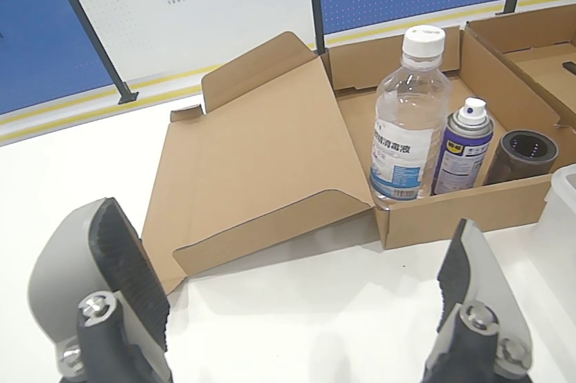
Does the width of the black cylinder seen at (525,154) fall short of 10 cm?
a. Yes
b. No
a.
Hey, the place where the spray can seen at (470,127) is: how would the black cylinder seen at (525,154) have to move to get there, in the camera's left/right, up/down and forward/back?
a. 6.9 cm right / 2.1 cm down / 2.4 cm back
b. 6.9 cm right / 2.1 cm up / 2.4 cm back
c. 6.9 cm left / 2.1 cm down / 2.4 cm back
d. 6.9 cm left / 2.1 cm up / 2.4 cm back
d.
